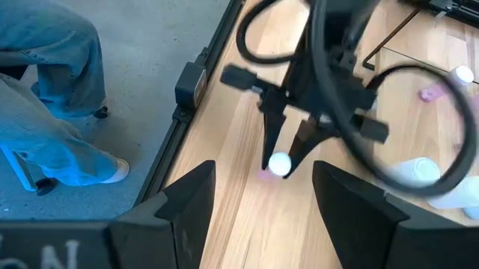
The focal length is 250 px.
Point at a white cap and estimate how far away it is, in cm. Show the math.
Position in the image: (280, 160)
Edge pixels: (279, 152), (279, 175)
Span in the image = 175 − 152 = 23 px
Physical span ≈ 2.6 cm
Distance from the camera = focal length × physical span ÷ span in the image = 250 × 2.6 ÷ 23 = 28.3 cm
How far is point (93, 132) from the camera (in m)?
1.071
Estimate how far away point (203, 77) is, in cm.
32.3
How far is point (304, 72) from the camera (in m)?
0.234
